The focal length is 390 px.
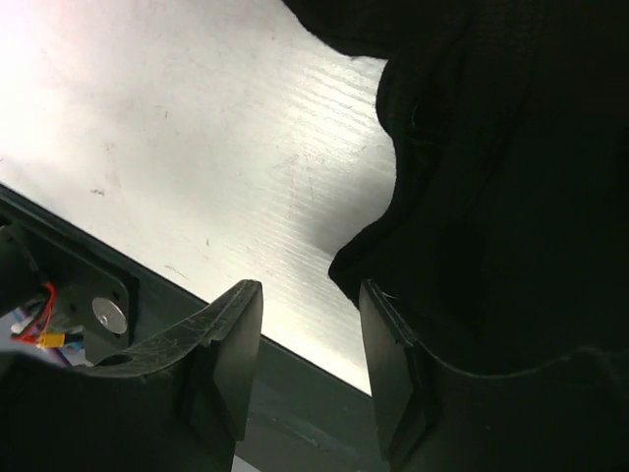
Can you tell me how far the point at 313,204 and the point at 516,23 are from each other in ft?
0.318

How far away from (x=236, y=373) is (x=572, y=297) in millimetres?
117

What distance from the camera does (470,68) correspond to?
11.7 centimetres

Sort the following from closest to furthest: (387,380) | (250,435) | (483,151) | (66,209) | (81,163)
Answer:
(387,380), (483,151), (81,163), (66,209), (250,435)

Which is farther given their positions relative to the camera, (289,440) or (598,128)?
(289,440)

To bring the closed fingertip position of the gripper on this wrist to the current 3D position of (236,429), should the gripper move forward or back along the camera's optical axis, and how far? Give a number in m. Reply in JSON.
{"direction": "back", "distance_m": 0.048}

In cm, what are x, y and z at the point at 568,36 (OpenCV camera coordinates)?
(7.0, -5.4, 10.5)

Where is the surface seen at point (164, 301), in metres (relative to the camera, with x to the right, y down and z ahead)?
(-0.095, 0.043, 0.247)

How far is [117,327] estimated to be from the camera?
0.267 meters

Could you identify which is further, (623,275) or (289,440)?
(289,440)

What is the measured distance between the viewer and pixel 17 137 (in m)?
0.234

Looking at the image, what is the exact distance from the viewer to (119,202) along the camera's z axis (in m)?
0.223

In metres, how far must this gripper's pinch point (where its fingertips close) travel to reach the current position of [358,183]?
0.046

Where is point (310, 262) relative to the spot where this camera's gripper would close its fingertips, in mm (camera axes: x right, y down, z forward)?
(2, -6, 37)

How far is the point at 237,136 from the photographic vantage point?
0.171 meters

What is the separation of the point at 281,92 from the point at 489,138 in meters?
0.080

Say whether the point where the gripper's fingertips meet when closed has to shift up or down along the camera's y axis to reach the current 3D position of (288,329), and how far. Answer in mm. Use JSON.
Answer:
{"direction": "down", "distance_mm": 34}

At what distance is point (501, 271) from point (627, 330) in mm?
45

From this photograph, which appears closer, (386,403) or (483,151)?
(386,403)

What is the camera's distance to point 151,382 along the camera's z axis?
48mm

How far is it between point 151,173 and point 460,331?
0.167 metres

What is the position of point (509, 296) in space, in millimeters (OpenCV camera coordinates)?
(73, 23, 143)

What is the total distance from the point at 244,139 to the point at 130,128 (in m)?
0.068

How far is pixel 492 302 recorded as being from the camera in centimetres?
14.6

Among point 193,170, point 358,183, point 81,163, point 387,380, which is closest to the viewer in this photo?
point 387,380

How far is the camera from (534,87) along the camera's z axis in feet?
0.367

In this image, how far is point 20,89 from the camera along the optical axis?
21.4 cm
